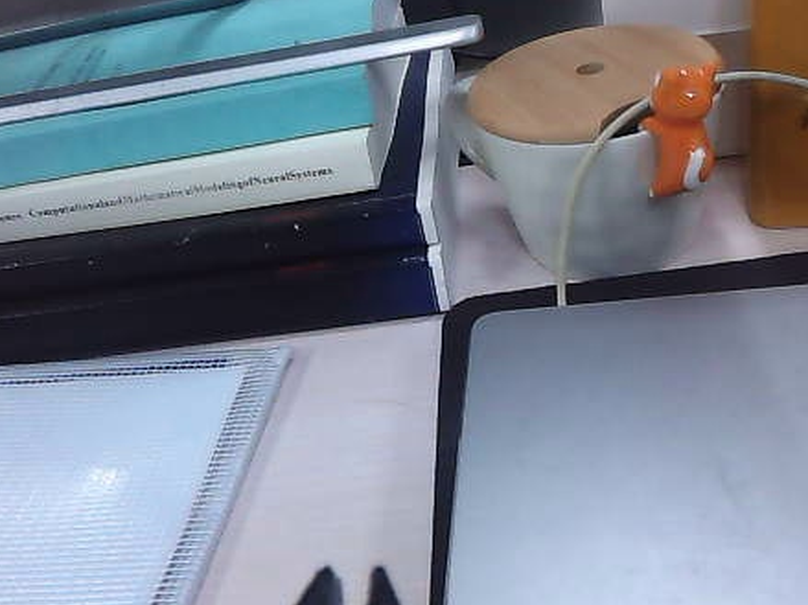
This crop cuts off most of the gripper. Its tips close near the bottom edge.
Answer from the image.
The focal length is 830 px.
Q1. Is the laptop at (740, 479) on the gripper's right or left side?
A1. Hmm, right.

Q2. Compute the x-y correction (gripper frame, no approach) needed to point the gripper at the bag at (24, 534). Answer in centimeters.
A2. To center the bag at (24, 534) on the tool axis, the gripper moves 14.0 centimeters to the left and 15.8 centimeters down.

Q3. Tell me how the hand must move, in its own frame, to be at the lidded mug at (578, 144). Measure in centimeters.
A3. You'd move 5.8 centimeters to the right, 4.8 centimeters down and 23.0 centimeters forward.

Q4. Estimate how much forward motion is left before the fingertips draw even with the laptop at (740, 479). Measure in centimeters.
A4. 10.6 centimeters more.

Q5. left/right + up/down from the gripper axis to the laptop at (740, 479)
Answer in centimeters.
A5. In the gripper's frame, pointing the fingers straight at the laptop at (740, 479) calls for a shift of 9.1 centimeters to the right and 9.4 centimeters down.

